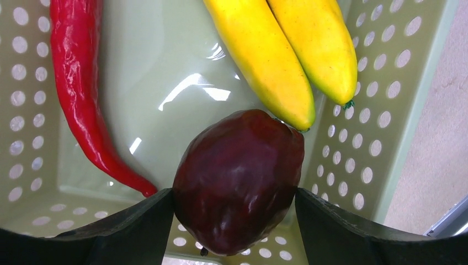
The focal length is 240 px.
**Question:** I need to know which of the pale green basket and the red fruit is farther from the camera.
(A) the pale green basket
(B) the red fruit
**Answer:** A

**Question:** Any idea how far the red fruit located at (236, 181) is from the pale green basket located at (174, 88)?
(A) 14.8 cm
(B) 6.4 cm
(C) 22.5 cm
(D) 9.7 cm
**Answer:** D

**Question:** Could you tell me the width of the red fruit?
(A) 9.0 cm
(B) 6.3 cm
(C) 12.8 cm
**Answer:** B

